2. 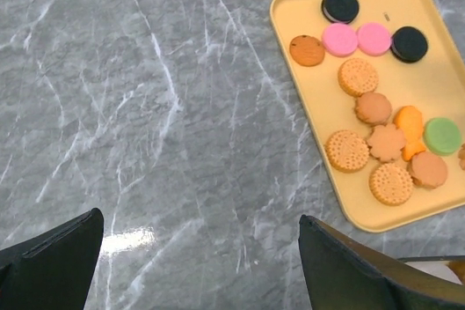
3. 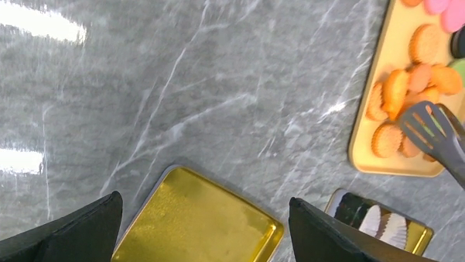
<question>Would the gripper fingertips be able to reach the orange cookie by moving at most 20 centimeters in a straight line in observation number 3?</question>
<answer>Nope.</answer>
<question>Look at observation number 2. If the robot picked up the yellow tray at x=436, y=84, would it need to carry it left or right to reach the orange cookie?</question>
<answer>Left.</answer>
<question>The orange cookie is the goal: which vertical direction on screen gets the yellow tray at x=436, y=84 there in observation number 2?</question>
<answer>Down.</answer>
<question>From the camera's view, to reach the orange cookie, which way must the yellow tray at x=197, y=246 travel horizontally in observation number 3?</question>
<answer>Right.</answer>
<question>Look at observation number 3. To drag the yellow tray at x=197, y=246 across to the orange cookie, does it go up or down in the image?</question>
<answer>Up.</answer>
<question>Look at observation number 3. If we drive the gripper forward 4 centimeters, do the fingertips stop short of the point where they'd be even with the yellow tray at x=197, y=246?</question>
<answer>Yep.</answer>
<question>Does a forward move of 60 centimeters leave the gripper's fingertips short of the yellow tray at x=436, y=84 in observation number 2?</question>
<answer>Nope.</answer>
